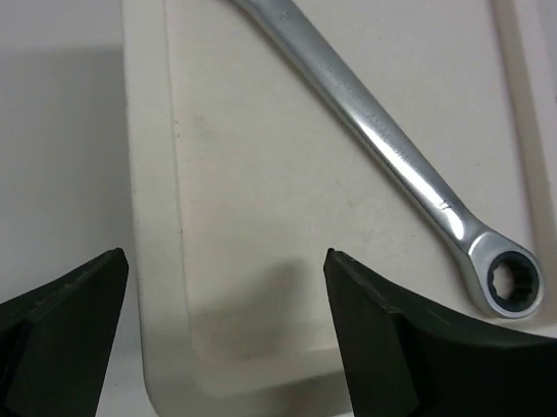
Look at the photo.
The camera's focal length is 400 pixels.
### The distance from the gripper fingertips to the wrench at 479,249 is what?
My estimate: 10.9 cm.

